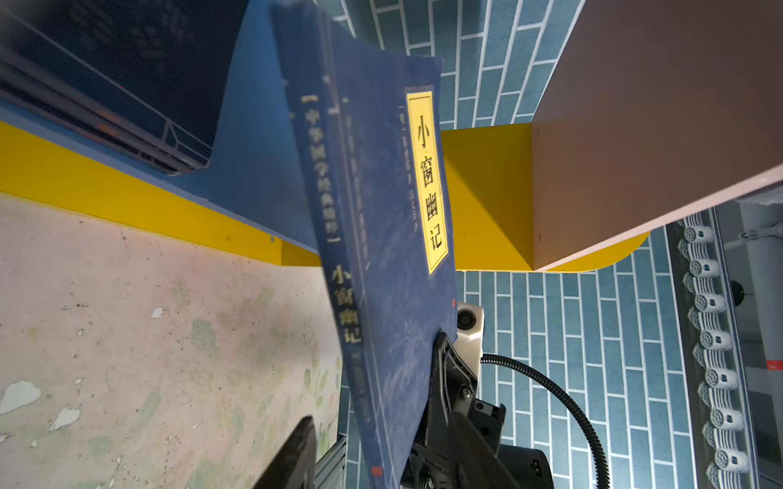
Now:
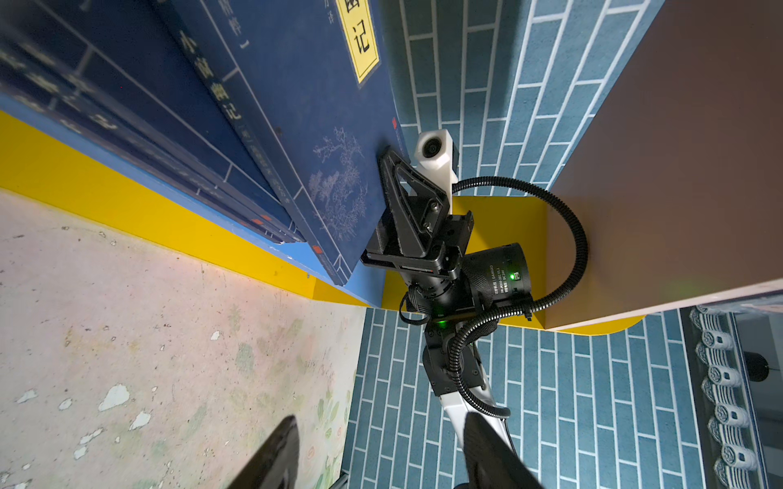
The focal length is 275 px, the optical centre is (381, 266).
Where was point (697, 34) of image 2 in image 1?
out of view
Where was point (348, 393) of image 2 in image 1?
[337, 360]
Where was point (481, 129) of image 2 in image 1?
[455, 51]
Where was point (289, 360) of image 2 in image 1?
[262, 332]
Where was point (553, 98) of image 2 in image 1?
[535, 1]
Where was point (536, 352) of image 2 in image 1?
[525, 299]
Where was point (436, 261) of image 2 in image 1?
moved
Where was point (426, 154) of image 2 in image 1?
moved
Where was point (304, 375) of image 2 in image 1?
[282, 346]
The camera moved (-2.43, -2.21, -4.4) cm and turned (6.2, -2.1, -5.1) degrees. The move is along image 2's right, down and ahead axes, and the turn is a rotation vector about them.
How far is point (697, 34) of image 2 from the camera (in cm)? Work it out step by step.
Same point in image 1: out of view, so can't triangulate
Depth by eye ≈ 16.9 cm
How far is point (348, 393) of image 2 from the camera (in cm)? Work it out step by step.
Same point in image 1: (337, 360)
Lens distortion: small, but non-square pixels can throw off triangulation
Depth by eye ≈ 74.9 cm
